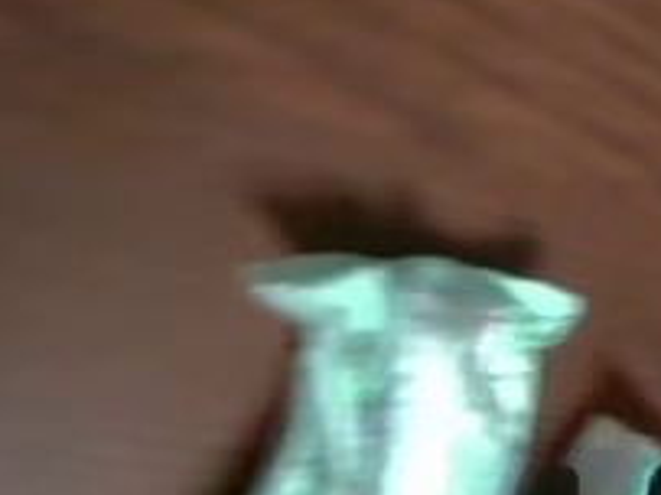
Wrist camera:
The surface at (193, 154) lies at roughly 25.1 centimeters from the camera.
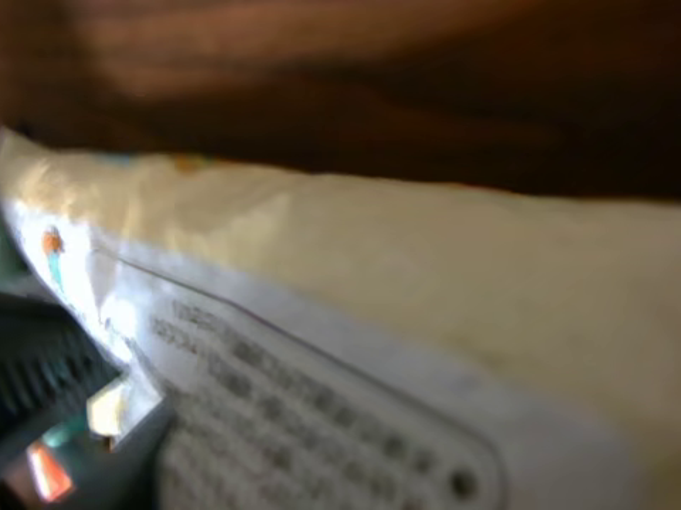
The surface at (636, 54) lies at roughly 6.4 centimeters from the camera.
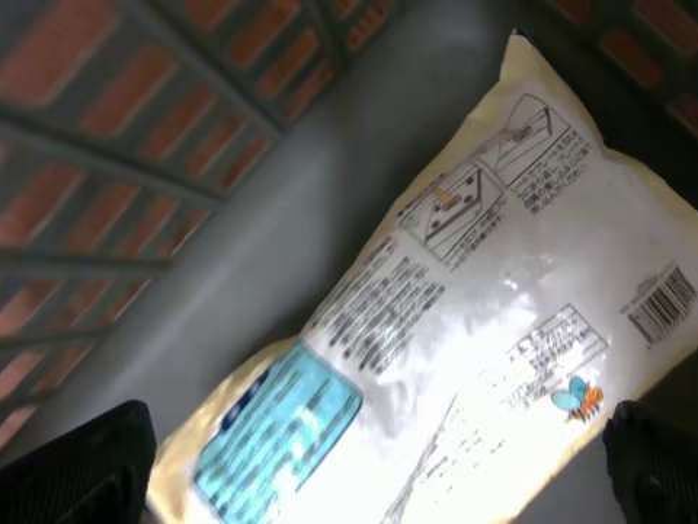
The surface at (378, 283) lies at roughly 15.0 centimeters from the camera.
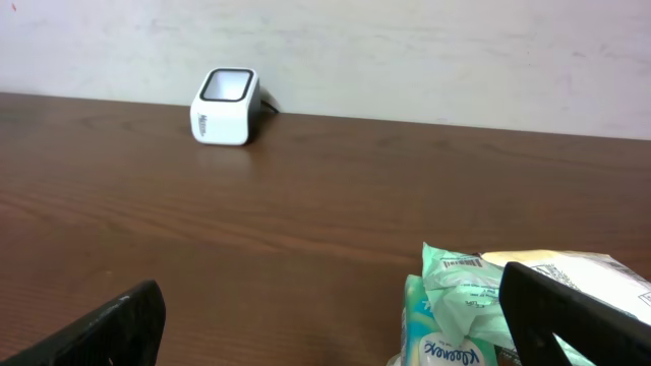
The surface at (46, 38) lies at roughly 61.2 centimeters from the camera.
